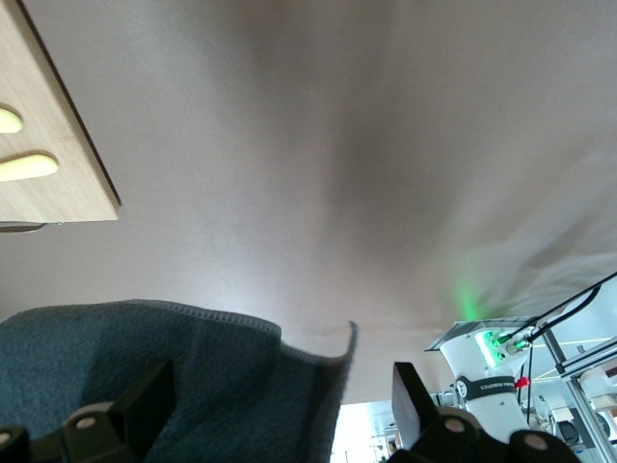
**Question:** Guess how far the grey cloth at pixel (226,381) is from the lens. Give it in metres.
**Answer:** About 0.156 m.

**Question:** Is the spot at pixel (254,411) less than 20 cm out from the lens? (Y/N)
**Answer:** Y.

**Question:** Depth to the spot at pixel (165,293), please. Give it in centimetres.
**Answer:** About 58.5 cm.

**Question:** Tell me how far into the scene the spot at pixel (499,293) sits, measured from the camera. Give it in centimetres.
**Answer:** About 73.9 cm.

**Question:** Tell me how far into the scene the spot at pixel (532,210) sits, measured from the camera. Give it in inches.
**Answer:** About 20.2 in.

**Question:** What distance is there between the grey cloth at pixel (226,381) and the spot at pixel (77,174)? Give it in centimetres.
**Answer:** About 29.5 cm.

